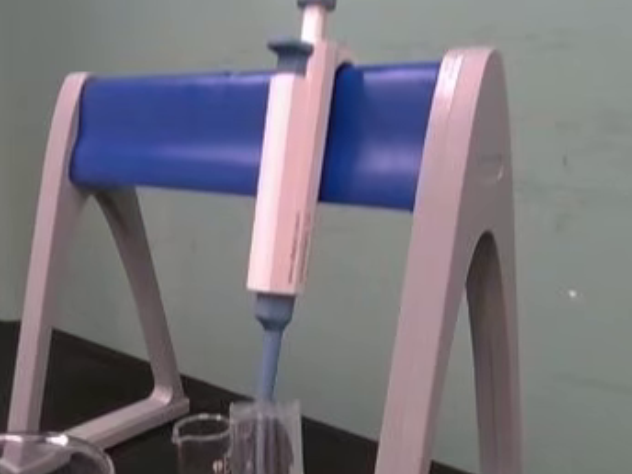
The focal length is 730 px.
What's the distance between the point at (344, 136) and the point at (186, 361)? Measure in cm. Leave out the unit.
79.6
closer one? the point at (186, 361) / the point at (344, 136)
point at (344, 136)
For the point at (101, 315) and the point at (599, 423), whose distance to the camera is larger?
point at (101, 315)
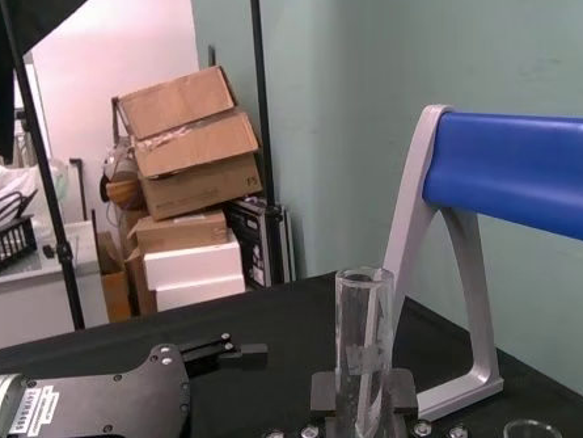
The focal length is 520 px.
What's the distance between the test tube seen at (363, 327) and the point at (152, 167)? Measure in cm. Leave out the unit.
166.5
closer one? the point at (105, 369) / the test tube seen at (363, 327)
test tube seen at (363, 327)
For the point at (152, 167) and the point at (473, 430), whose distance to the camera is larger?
point at (152, 167)
